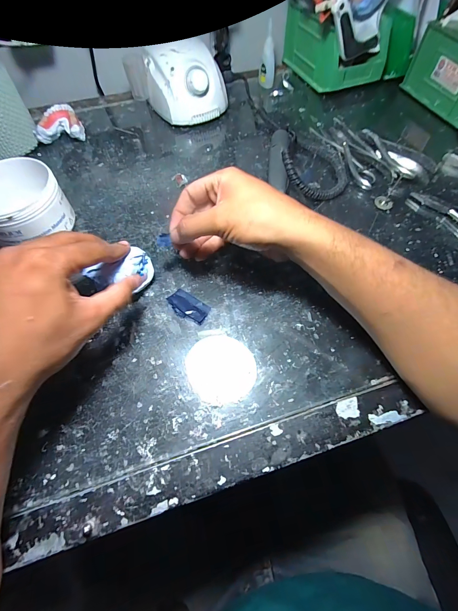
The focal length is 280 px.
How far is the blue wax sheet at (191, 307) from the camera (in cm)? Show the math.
Edge pixels: (167, 296), (204, 321)
Real size ≈ 4.5 cm
Apparent size = √((204 - 167)² + (321 - 296)²) = 45 px
Depth = focal length · real size / apparent size = 280 · 4.5 / 45 = 28.0 cm
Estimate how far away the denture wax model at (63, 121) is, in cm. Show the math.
Edge pixels: (35, 129), (85, 129)
Real size ≈ 7.6 cm
Apparent size = 85 - 35 = 50 px
Depth = focal length · real size / apparent size = 280 · 7.6 / 50 = 42.6 cm
